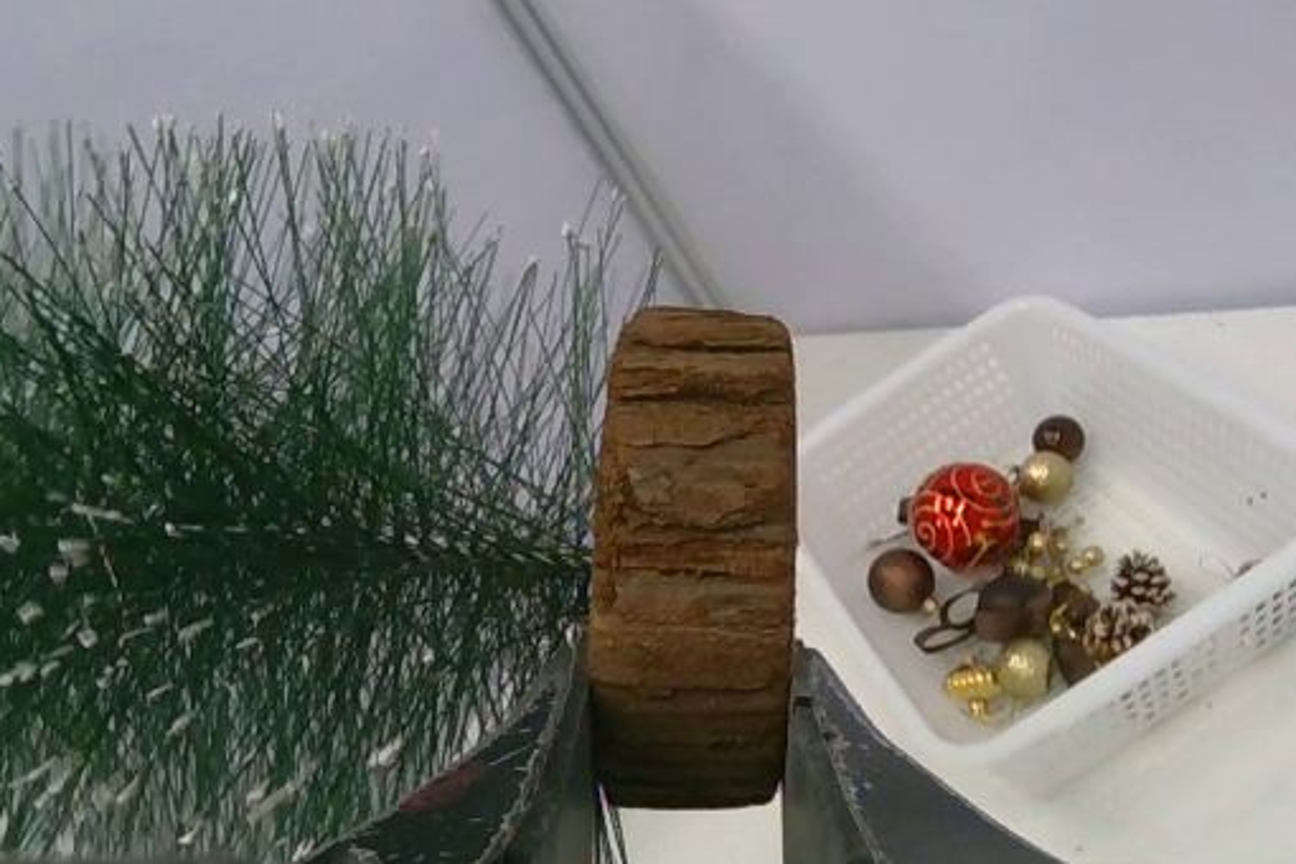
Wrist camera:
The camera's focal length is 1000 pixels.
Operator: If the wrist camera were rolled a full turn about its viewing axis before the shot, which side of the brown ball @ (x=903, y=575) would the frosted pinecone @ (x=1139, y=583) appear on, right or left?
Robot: Right.
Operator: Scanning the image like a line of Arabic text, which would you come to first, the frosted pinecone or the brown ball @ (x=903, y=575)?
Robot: The frosted pinecone.
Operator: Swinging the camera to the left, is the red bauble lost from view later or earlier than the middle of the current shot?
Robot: Earlier.
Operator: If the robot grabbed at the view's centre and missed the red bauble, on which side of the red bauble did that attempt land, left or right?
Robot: Left.
